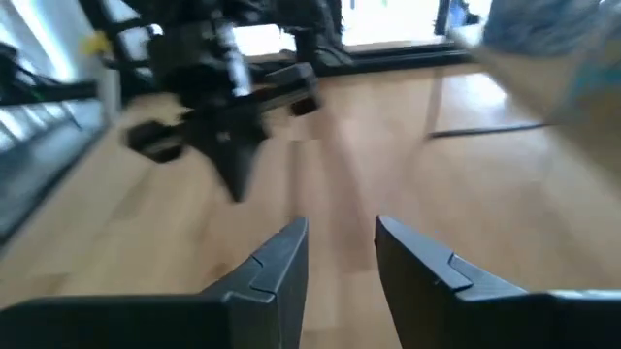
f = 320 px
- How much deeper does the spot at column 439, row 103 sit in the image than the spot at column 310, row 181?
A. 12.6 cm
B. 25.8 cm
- A.
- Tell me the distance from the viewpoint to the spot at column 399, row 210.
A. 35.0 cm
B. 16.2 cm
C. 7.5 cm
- A.
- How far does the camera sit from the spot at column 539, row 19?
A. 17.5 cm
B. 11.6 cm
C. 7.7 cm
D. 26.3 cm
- D.
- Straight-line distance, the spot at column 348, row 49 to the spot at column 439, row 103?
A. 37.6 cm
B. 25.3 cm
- B.
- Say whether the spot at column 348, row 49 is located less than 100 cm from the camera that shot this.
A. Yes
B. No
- A.
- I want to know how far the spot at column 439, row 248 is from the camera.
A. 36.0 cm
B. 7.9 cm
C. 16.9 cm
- B.
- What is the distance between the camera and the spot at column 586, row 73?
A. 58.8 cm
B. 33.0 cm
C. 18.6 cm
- C.
